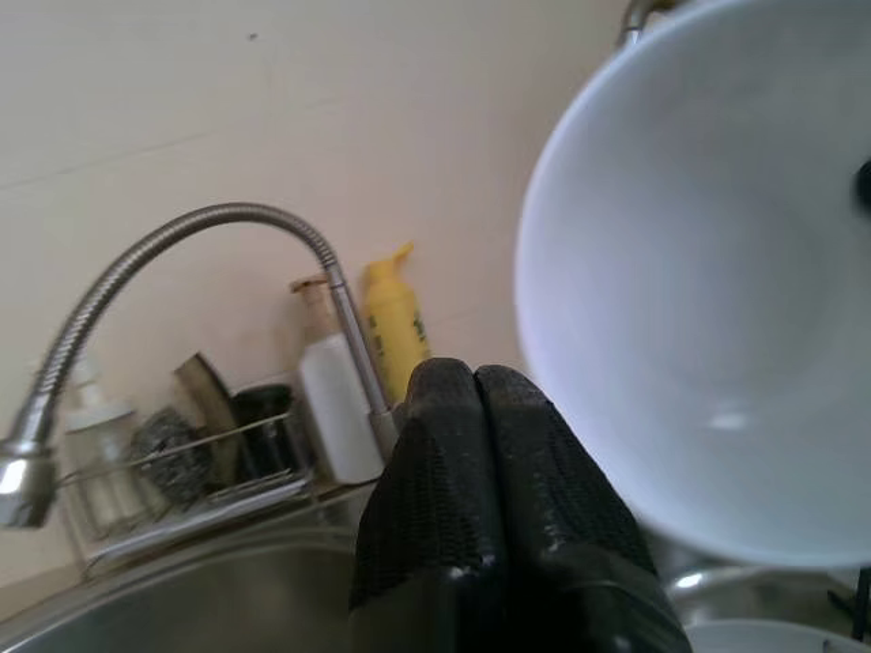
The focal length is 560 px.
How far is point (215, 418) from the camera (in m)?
0.45
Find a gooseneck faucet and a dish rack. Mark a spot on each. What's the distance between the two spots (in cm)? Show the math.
Gooseneck faucet: pixel (29, 470), depth: about 26.7 cm
Dish rack: pixel (161, 523), depth: about 44.8 cm
Offset across the image: about 9.5 cm
Depth offset = 44.8 - 26.7 = 18.1 cm
Straight-line distance = sqrt(offset across the image^2 + depth offset^2) = sqrt(9.5^2 + 18.1^2) = 20.4 cm
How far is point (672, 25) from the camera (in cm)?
11.2
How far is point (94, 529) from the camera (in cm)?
44.6
